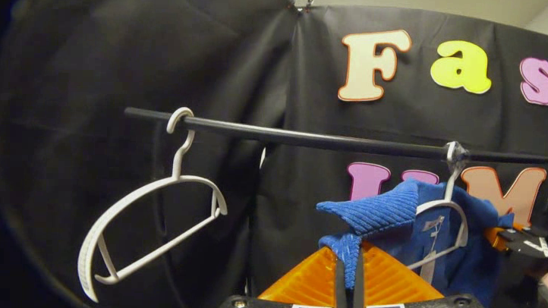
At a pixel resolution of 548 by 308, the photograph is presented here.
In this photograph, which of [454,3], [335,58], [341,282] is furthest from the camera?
[454,3]

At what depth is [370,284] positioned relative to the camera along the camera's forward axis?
3.38 inches

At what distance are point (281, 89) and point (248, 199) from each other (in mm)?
497

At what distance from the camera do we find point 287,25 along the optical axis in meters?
0.903

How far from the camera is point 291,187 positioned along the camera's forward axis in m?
0.916

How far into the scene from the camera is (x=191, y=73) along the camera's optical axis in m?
0.585

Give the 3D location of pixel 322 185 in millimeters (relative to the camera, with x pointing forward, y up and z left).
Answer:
(867, -132, -174)

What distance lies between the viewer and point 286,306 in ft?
0.235

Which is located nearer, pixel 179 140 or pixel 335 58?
pixel 179 140

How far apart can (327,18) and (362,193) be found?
85.4 centimetres

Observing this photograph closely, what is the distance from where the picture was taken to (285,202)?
92.5 cm

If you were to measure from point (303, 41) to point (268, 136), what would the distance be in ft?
2.822

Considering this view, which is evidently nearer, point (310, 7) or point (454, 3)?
point (310, 7)

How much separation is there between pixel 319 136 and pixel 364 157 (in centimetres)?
59.7

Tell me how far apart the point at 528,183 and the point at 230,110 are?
40.49 inches

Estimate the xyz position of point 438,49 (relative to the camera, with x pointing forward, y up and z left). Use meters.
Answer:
(0.650, 0.432, -0.573)

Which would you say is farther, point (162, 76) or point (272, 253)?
point (272, 253)

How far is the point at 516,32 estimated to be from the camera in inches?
18.84

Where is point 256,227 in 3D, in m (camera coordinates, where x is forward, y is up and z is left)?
(0.967, -0.339, 0.089)

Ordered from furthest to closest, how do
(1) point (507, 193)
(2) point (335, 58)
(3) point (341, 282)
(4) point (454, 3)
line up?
(4) point (454, 3) → (2) point (335, 58) → (1) point (507, 193) → (3) point (341, 282)

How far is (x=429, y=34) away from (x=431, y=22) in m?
0.079

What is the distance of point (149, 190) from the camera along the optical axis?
223 mm

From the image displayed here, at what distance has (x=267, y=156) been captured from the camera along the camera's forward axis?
0.952 m
